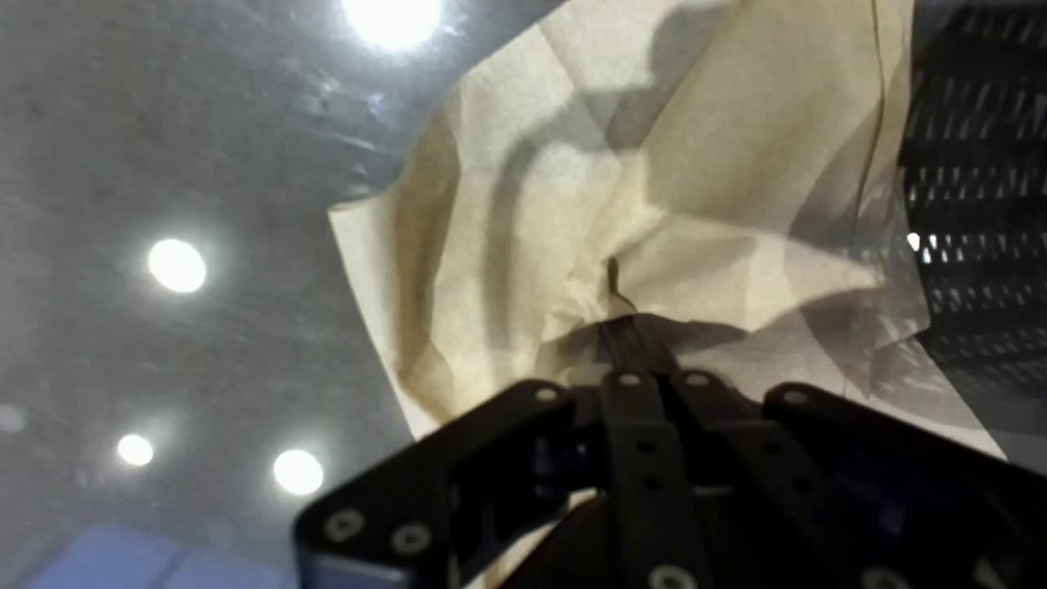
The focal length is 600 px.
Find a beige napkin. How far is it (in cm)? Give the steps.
Location: (649, 173)
Endpoints: (335, 233), (891, 180)
Apparent size = √((891 - 335)² + (233 - 180)²) = 559 px
Physical size ≈ 14.6 cm
Depth = focal length · physical size / apparent size = 600 · 14.6 / 559 = 15.7 cm
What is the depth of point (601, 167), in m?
0.16
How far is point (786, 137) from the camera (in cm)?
14.8
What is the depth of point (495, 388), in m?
0.18
